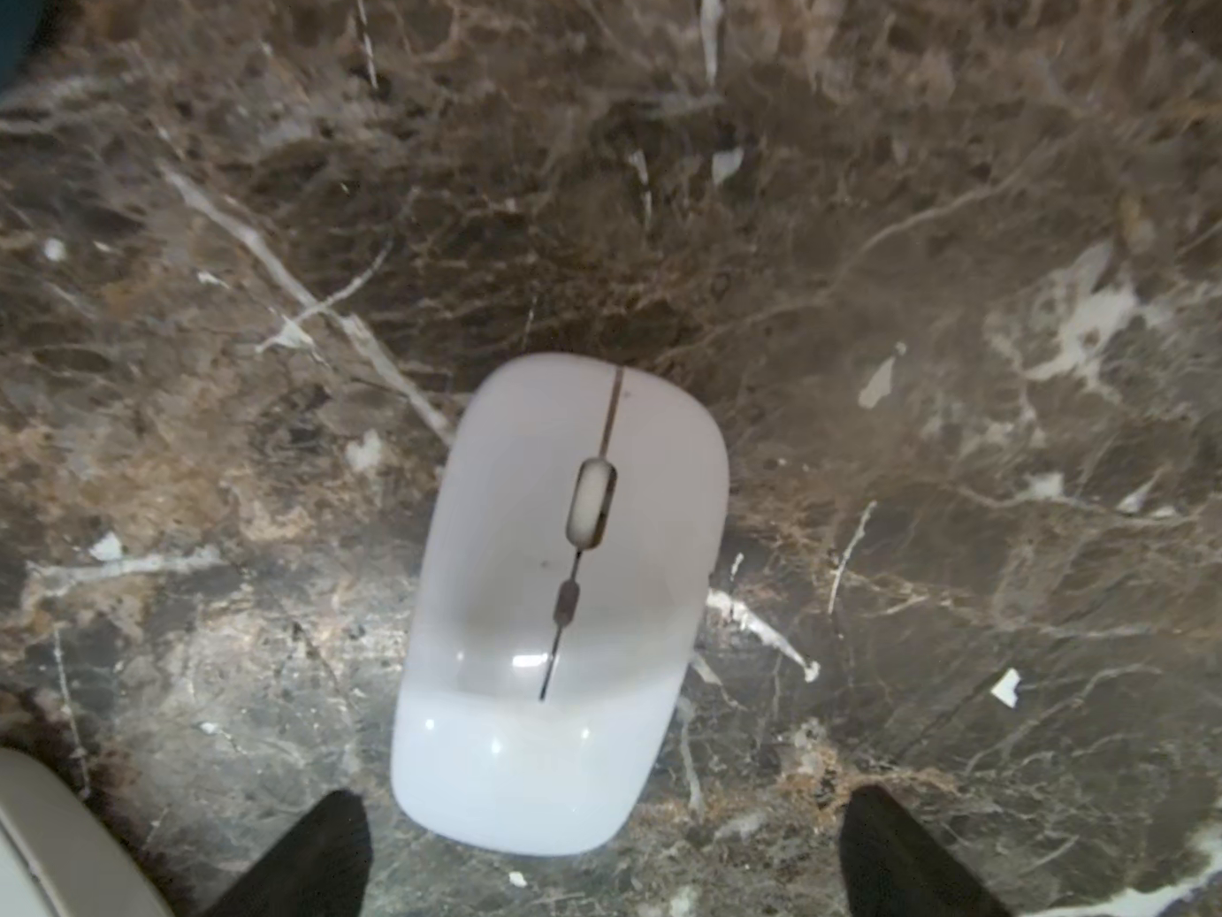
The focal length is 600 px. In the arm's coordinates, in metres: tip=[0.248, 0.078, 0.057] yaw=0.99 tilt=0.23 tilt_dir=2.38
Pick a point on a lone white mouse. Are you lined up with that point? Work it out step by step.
Lone white mouse: pixel (559, 598)
Where the gripper would land: (602, 721)
Offset right in the image ~ -0.008 m
Offset up in the image ~ 0.026 m
Image right, in the arm's axes = (cos(yaw), sin(yaw)) = (cos(0.99), sin(0.99)) = (0.549, 0.836)
Image up, in the arm's axes = (-sin(yaw), cos(yaw)) = (-0.836, 0.549)
Move = offset right * image right + offset up * image up = -0.008 * (0.549, 0.836) + 0.026 * (-0.836, 0.549) = (-0.026, 0.008) m
Goal = tip + move = (0.248, 0.078) + (-0.026, 0.008) = (0.222, 0.086) m
Distance to move = sqrt((-0.026)**2 + 0.008**2) = 0.027 m
Lined up (within 0.02 m)? 0.027 >= 0.02, so no
